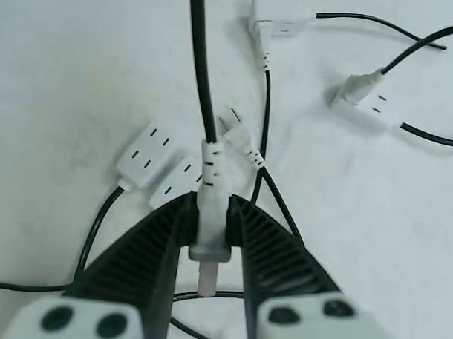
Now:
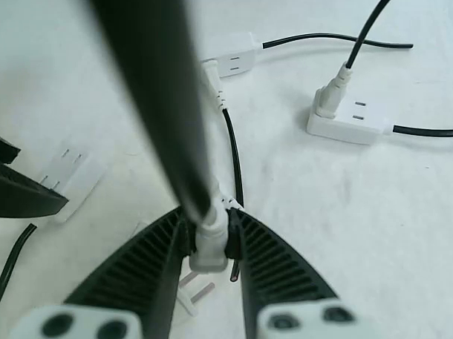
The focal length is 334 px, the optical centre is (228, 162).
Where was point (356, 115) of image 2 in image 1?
[375, 107]
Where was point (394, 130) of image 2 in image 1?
[401, 127]
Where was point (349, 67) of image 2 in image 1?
[383, 73]
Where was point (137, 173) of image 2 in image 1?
[183, 109]
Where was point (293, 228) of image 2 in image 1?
[297, 184]
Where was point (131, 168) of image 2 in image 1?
[179, 103]
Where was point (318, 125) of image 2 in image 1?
[342, 107]
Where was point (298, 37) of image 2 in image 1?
[349, 15]
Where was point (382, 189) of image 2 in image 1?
[374, 171]
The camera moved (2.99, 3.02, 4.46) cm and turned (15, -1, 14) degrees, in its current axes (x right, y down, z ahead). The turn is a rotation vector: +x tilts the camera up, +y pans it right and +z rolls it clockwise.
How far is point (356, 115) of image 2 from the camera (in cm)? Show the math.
In image 1: (375, 107)
Lens distortion: small
With the camera's turn undone = (375, 107) rotated by (-15, 1, -14) degrees = (372, 160)
Disparity in y = 160 - 115 = 45 px
Pixels from centre = 160 - 162 = -2 px
Depth = (focal length * move down - pixels from centre * move ahead) / disparity = (334 * 3.02 - (-2) * 4.46) / 45 = (1008.68 - (-8.92)) / 45 = 1017.6 / 45 = 22.6 cm
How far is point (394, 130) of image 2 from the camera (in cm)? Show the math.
In image 1: (401, 127)
Lens distortion: small
With the camera's turn undone = (401, 127) rotated by (-15, 1, -14) degrees = (404, 172)
Disparity in y = 172 - 130 = 42 px
Pixels from centre = 172 - 162 = 10 px
Depth = (focal length * move down - pixels from centre * move ahead) / disparity = (334 * 3.02 - 10 * 4.46) / 42 = (1008.68 - 44.6) / 42 = 964.08 / 42 = 23.0 cm
